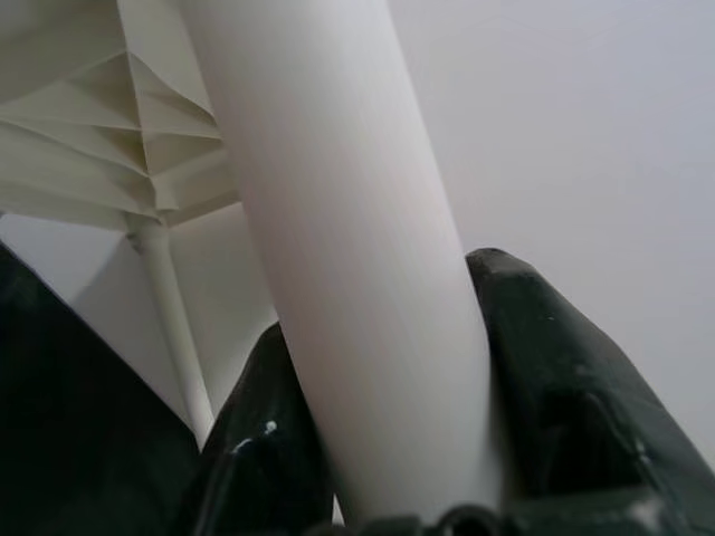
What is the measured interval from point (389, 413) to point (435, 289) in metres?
0.018

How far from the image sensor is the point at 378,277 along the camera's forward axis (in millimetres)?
60

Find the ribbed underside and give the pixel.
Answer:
(89, 135)

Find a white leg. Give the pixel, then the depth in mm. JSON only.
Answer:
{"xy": [334, 223], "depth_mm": 60}

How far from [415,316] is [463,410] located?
0.015m

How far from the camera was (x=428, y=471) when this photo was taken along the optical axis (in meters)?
0.062

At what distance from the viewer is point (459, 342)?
0.063 metres

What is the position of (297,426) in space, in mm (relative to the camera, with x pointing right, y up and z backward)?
(-8, -23, -62)

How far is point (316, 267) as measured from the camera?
2.41 inches

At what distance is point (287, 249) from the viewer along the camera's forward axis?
0.063 metres

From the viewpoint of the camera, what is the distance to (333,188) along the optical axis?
0.060 meters

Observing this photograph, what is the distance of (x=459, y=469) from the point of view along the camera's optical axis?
0.205 feet

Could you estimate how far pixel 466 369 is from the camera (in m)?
0.063

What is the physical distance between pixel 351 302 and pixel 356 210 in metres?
0.012

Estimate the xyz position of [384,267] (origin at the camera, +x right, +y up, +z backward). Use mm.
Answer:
(3, -1, -60)

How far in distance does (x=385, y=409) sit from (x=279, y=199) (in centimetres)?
3.2
